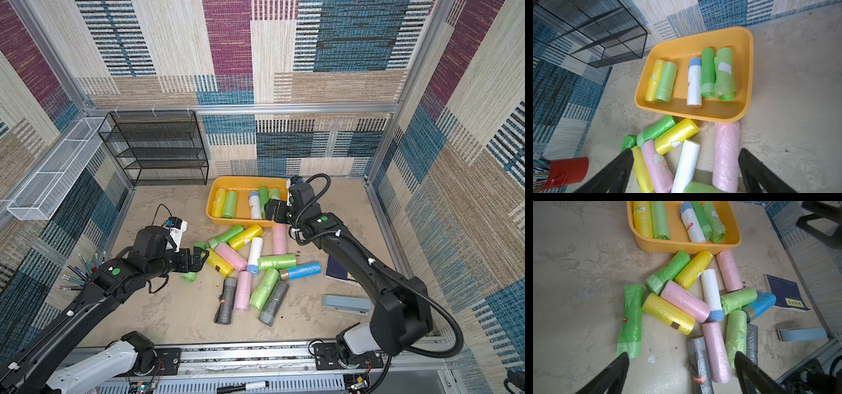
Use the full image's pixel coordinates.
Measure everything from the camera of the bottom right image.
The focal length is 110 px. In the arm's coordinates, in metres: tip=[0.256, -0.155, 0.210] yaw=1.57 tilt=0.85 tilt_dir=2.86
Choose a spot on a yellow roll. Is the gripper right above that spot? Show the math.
Yellow roll: at (668, 313)
Spot straight below the gripper: (659, 342)
Error right in the image: about 0.012 m
Error up in the image: about 0.060 m
Image right, in the arm's axes = (cos(yaw), sin(yaw)) = (cos(1.57), sin(1.57)) = (0.001, 1.000)
Image up, in the arm's axes = (-sin(yaw), cos(yaw)) = (-1.000, 0.001)
Move = error right * image right + error up * image up = 0.012 * (0.001, 1.000) + 0.060 * (-1.000, 0.001) = (-0.060, 0.012) m
Goal = tip + move = (0.256, -0.155) + (-0.060, 0.012) = (0.196, -0.143) m
Length of the move = sqrt((-0.060)^2 + 0.012^2) = 0.061 m
Lined up (within 0.02 m)? 0.061 >= 0.02, so no
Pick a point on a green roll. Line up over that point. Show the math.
Green roll: at (631, 317)
Spot straight below the gripper: (659, 342)
Error right in the image: about -0.064 m
Error up in the image: about 0.049 m
Image right, in the arm's axes = (cos(yaw), sin(yaw)) = (cos(1.57), sin(1.57)) = (0.001, 1.000)
Image up, in the arm's axes = (-sin(yaw), cos(yaw)) = (-1.000, 0.001)
Move = error right * image right + error up * image up = -0.064 * (0.001, 1.000) + 0.049 * (-1.000, 0.001) = (-0.049, -0.064) m
Goal = tip + move = (0.256, -0.155) + (-0.049, -0.064) = (0.207, -0.219) m
Length of the move = sqrt((-0.049)^2 + (-0.064)^2) = 0.081 m
Lined up before the move (within 0.02 m)? 0.081 >= 0.02, so no
